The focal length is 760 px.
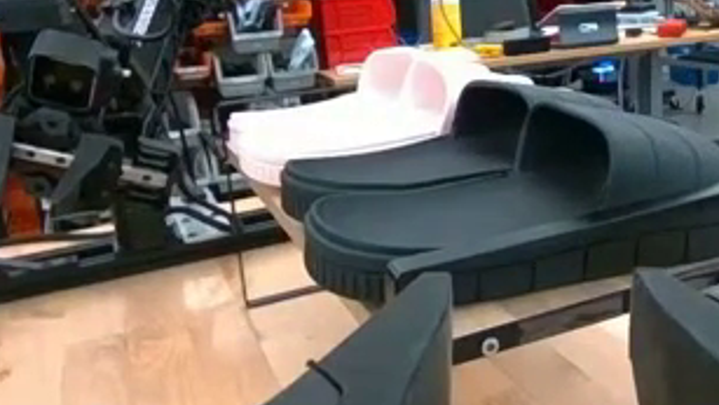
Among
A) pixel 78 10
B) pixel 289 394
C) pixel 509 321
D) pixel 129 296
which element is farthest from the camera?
pixel 129 296

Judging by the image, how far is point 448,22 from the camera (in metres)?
2.735

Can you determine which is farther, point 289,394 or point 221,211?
point 221,211

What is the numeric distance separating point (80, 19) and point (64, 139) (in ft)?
0.371

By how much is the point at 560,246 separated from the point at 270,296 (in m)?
0.455

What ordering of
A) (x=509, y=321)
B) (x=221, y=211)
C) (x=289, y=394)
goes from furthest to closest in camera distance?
(x=221, y=211) > (x=509, y=321) > (x=289, y=394)

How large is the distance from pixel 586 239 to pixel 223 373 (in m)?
0.368

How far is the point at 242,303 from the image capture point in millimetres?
691

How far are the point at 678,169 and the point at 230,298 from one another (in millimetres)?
497

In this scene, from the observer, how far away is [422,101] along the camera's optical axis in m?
0.501

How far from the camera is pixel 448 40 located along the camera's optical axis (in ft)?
8.950

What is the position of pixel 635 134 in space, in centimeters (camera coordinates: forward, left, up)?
(28.9, -11.0, 2.7)

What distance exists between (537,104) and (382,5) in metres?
2.376

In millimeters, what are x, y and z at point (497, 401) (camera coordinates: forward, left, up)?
(489, -91, -129)

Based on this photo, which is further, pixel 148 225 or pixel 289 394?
pixel 148 225

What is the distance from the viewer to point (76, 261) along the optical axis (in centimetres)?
78.1

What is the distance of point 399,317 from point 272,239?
736mm

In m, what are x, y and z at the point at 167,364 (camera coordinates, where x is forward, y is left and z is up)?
(0.600, 0.141, -0.121)

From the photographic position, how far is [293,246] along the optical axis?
811mm

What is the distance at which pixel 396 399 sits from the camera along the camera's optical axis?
6.9 cm

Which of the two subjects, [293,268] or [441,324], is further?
[293,268]

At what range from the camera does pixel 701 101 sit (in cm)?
446.0

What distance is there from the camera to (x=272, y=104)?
7.739ft
